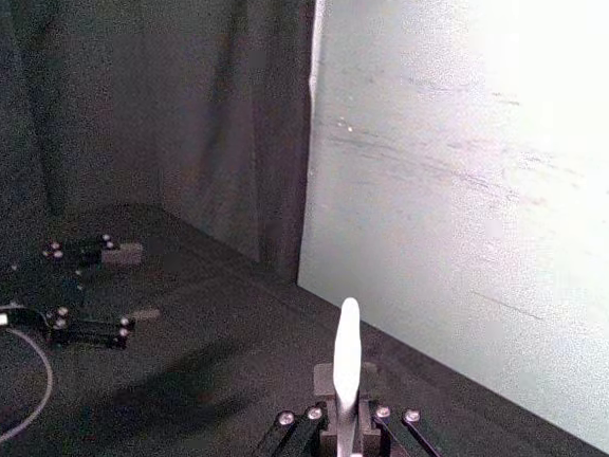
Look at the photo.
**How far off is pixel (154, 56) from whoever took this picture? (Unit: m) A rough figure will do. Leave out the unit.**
0.74

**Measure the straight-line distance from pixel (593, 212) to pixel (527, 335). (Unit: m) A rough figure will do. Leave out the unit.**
0.24

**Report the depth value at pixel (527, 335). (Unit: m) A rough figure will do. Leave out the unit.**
0.70

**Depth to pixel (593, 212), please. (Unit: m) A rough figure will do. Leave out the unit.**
0.59

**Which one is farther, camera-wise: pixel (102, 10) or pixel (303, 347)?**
pixel (102, 10)

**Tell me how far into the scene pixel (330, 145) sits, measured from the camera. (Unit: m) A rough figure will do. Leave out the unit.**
0.88

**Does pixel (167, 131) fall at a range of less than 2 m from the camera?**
yes

